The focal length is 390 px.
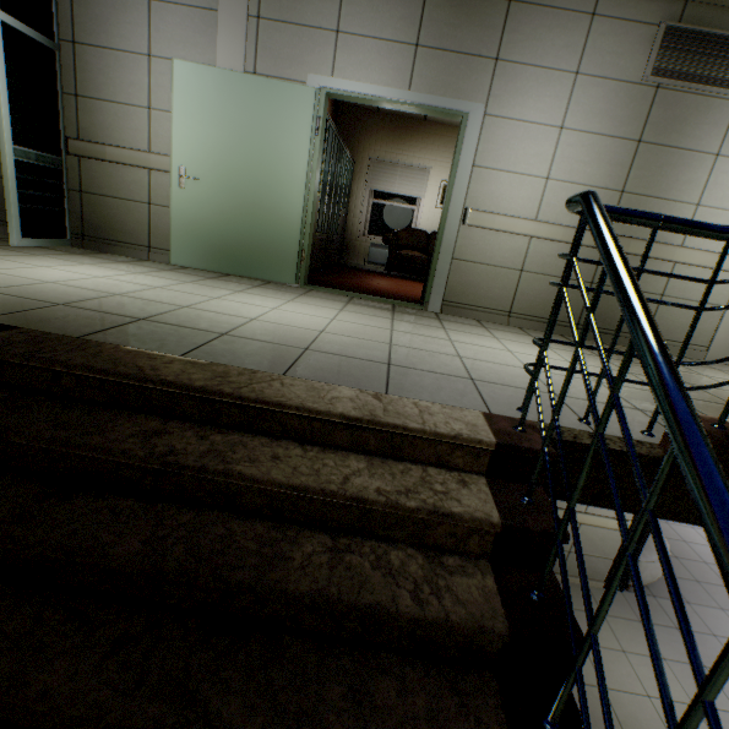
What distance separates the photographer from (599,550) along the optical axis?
17.9 ft

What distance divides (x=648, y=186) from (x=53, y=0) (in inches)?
254

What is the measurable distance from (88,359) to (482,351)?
252cm

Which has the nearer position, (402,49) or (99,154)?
(402,49)

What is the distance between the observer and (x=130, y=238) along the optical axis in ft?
15.6

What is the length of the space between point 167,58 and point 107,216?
1833mm

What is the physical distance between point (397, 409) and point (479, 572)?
0.68 m

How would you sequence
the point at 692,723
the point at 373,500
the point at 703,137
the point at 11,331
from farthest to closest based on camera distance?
the point at 703,137 > the point at 11,331 > the point at 373,500 > the point at 692,723

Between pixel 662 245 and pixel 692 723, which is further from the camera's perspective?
pixel 662 245

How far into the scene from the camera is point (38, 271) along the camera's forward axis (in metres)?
3.18

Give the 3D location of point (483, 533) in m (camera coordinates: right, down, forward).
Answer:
(0.43, 0.61, 1.40)

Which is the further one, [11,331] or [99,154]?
[99,154]

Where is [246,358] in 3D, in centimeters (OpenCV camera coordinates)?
(-60, -3, 202)

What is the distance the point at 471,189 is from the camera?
4.29 metres

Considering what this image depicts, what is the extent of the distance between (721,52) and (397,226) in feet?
20.2

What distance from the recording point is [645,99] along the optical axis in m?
3.92

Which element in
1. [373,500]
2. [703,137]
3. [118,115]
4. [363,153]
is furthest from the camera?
[363,153]

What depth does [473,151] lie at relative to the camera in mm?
4161

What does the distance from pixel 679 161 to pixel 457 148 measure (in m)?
2.31

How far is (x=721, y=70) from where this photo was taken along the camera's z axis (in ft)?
12.4

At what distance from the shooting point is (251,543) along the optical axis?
1.32 meters

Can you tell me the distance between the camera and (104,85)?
14.1 feet

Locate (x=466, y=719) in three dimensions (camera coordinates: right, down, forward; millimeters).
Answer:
(281, 981, 1070)
